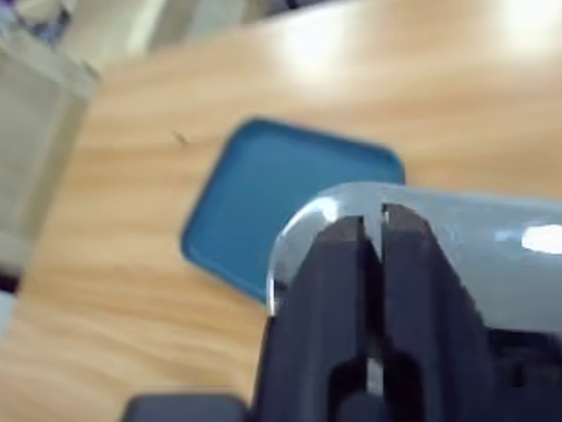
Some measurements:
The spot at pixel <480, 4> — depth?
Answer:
Relative to the camera, the spot at pixel <480, 4> sits at a depth of 472 millimeters.
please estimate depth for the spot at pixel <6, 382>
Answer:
The spot at pixel <6, 382> has a depth from the camera of 717 millimeters.
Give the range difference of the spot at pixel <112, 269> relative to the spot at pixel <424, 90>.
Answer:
The distance from the camera to the spot at pixel <112, 269> minus the distance to the spot at pixel <424, 90> comes out to 191 millimeters.
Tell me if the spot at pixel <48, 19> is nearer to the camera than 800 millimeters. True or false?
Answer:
False.
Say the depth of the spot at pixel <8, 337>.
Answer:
The z-distance from the camera to the spot at pixel <8, 337> is 757 millimeters.
